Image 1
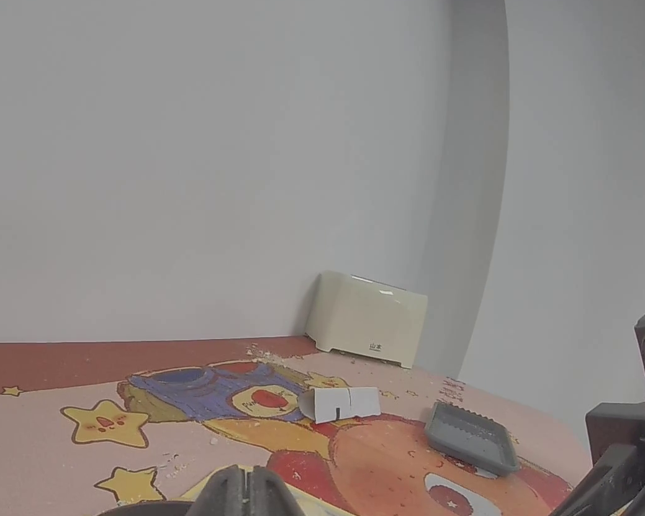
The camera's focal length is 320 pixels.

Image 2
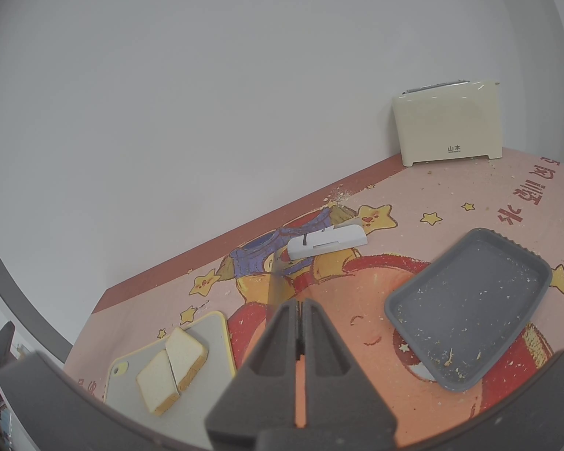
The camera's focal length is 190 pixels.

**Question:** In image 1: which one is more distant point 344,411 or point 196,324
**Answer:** point 196,324

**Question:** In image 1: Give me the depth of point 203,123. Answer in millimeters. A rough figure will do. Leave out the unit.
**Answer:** 377

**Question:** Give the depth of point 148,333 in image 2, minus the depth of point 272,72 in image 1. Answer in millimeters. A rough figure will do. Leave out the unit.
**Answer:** -196

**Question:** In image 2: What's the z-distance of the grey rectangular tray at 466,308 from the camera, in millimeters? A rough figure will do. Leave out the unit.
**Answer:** 110

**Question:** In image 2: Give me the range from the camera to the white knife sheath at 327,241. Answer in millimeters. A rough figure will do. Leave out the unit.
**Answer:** 260

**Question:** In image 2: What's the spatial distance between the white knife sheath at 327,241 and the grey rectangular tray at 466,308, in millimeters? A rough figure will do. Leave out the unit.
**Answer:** 181

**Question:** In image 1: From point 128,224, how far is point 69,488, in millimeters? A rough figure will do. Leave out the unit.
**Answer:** 280

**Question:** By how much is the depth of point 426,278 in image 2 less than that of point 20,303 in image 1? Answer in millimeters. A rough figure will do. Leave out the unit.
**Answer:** 63

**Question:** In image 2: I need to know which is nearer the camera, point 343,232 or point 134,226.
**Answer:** point 343,232

